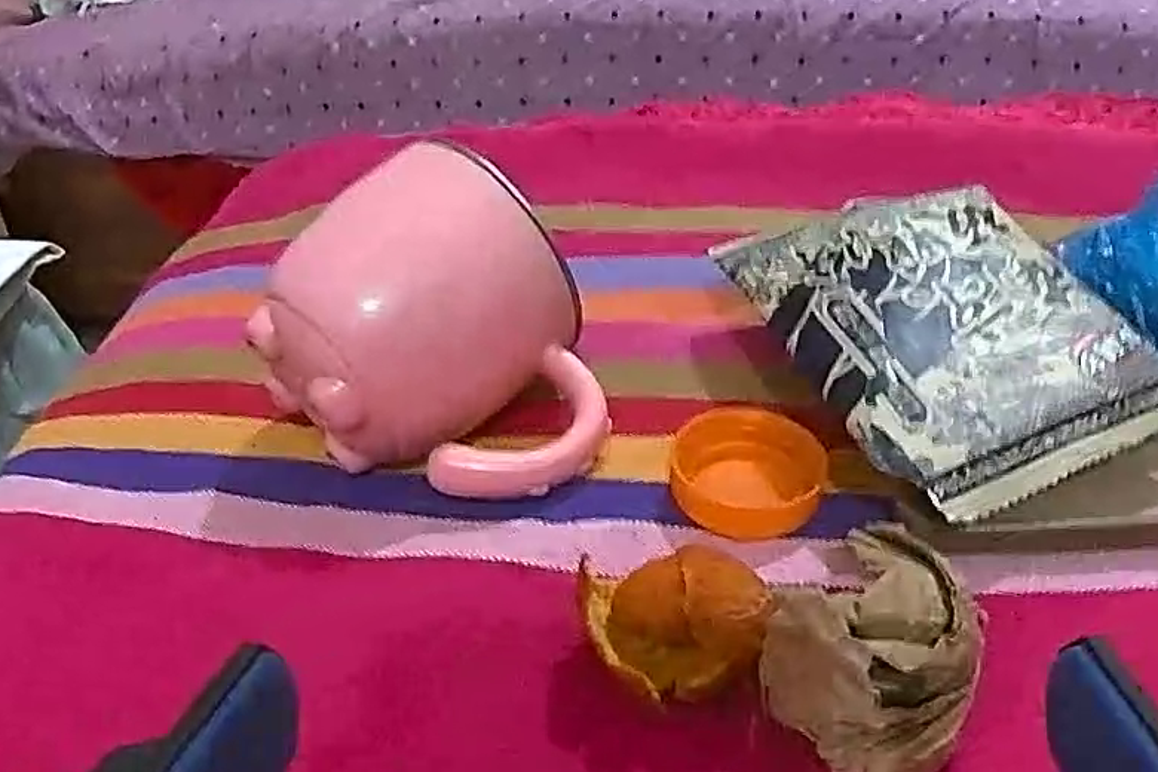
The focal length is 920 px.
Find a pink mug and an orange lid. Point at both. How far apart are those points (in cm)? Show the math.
Pink mug: at (423, 299), depth ≈ 22.4 cm
Orange lid: at (744, 472), depth ≈ 24.2 cm
Difference across the image ≈ 9.3 cm
Depth difference = 24.2 - 22.4 = 1.8 cm
Straight-line distance = sqrt(difference across the image^2 + depth difference^2) = sqrt(9.3^2 + 1.8^2) = 9.5 cm
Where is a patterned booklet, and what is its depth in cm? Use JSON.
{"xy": [976, 371], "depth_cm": 22.9}
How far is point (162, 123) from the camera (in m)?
1.032
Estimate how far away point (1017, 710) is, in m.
0.178
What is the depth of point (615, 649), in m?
0.181
